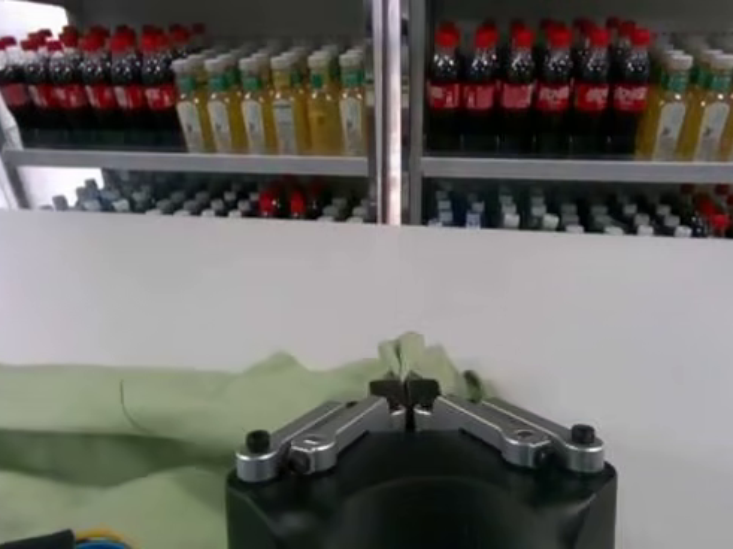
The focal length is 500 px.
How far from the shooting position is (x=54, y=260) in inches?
19.72

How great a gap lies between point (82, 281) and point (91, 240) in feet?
0.298

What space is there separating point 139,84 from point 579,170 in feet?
3.095

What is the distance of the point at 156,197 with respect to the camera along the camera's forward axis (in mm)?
1317

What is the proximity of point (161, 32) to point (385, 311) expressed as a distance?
44.24 inches

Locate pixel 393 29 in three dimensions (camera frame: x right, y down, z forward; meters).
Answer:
(0.046, -0.409, 0.826)

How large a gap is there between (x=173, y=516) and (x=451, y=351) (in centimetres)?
19.7

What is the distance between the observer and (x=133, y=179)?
138.4 cm

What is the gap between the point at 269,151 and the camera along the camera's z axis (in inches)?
43.09

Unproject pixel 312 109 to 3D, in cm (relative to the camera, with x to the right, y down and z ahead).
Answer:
(-11.0, -34.3, 104.3)

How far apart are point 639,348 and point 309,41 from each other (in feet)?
3.914

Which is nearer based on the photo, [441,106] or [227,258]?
[227,258]

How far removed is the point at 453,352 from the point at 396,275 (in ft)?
0.381

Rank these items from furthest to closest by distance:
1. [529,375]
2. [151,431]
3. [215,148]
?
[215,148] > [529,375] > [151,431]

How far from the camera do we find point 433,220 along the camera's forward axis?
1.093m

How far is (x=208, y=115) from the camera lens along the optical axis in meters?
1.092

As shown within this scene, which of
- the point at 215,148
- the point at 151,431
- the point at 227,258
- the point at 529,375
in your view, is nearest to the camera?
the point at 151,431

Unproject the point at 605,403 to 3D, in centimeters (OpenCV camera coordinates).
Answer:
(14.7, 8.0, 29.6)

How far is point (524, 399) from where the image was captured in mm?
303

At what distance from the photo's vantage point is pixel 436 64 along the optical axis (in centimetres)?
94.9

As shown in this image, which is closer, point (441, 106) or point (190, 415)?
point (190, 415)

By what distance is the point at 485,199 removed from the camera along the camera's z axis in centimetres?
121.6

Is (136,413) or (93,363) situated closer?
(136,413)
